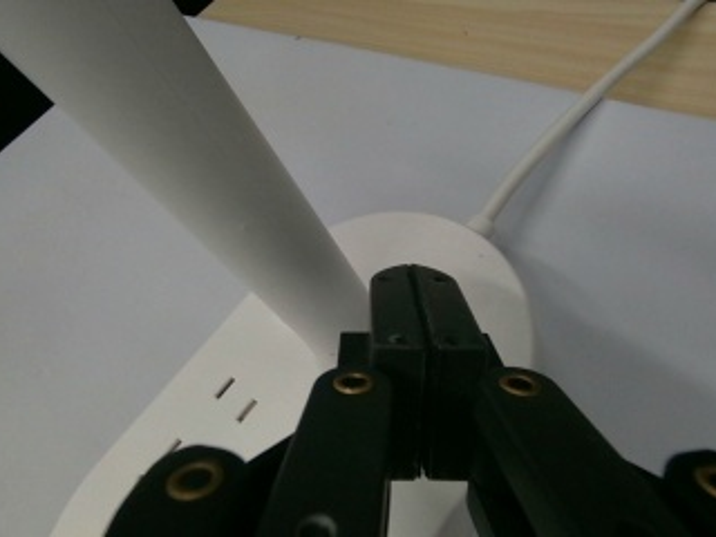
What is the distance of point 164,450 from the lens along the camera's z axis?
15.0 cm

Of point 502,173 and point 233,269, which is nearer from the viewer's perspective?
point 233,269

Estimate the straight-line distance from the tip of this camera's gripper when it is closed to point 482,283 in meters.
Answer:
0.040

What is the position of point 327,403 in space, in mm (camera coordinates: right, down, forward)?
(-4, 19, 67)

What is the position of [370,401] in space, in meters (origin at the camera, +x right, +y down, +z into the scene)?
(0.002, 0.018, 0.067)

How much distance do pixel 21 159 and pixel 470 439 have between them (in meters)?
0.430

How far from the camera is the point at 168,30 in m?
0.067

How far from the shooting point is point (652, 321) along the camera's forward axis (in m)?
0.146

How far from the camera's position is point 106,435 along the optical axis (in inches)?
7.92

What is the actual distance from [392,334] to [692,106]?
18.8 centimetres

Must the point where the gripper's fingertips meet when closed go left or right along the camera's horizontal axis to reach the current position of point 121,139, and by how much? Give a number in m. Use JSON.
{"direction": "left", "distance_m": 0.044}

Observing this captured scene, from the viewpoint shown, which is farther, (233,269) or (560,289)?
(560,289)

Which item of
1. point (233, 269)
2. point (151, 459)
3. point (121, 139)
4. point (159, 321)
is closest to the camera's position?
point (121, 139)

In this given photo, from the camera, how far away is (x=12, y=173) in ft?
1.223

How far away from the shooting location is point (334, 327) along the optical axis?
0.330 feet

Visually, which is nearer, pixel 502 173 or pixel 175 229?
pixel 502 173

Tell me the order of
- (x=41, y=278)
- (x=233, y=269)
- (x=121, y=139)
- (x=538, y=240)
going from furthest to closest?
(x=41, y=278)
(x=538, y=240)
(x=233, y=269)
(x=121, y=139)

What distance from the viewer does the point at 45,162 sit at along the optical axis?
0.360 meters

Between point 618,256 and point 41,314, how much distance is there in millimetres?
280

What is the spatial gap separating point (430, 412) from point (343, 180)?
0.165 metres

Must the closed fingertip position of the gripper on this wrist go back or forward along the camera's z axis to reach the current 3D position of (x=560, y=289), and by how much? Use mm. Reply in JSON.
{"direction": "forward", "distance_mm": 51}

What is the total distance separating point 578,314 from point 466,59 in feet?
0.537

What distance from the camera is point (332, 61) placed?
28.7 cm

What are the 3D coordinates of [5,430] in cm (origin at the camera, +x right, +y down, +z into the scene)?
(-16.5, 7.6, 22.6)

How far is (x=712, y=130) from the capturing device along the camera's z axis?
173 millimetres

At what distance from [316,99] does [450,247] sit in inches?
6.24

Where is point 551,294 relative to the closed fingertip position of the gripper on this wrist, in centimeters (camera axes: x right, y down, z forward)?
(5.6, 0.0, 5.1)
